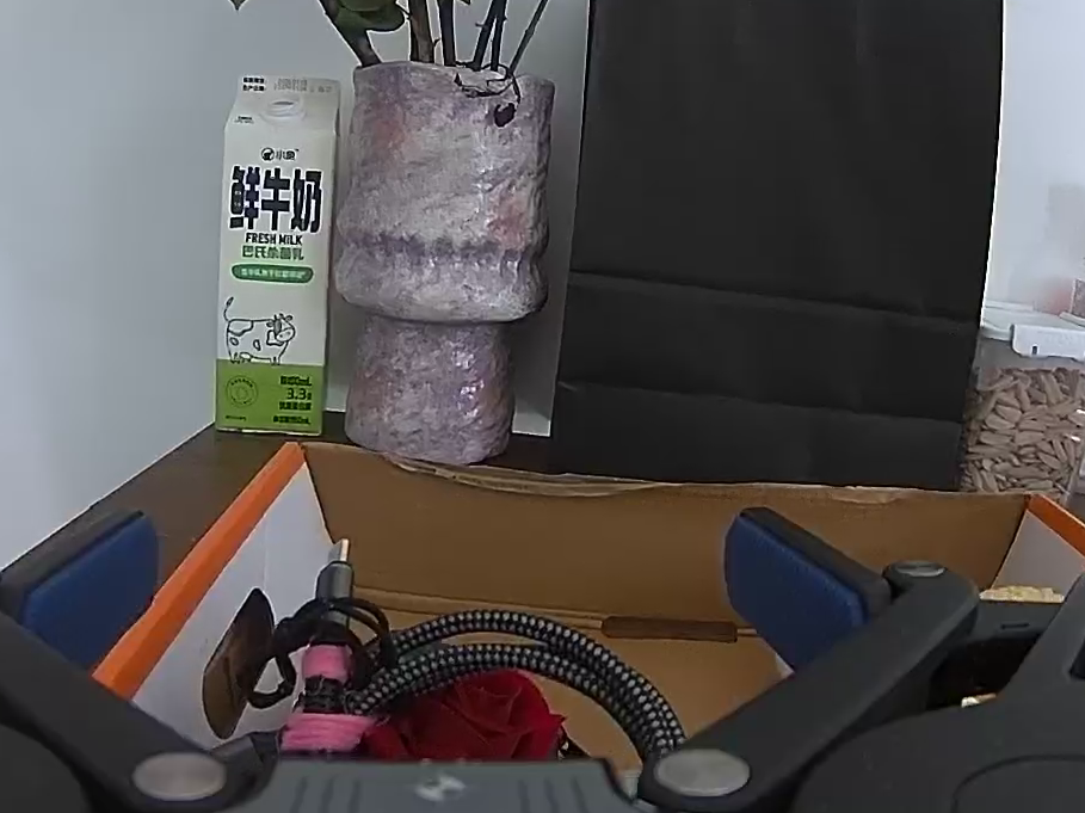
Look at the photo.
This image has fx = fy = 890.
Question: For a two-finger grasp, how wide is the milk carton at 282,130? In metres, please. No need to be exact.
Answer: I'd say 0.07 metres.

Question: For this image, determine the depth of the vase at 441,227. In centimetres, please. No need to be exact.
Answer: I'd estimate 50 centimetres.

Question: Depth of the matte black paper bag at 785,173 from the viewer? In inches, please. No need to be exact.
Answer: Maybe 19 inches.

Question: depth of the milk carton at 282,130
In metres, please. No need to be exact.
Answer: 0.55 metres, roughly.

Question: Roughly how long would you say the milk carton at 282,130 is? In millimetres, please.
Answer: I'd guess 230 millimetres.

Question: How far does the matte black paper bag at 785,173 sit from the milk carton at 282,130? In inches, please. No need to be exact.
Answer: approx 12 inches

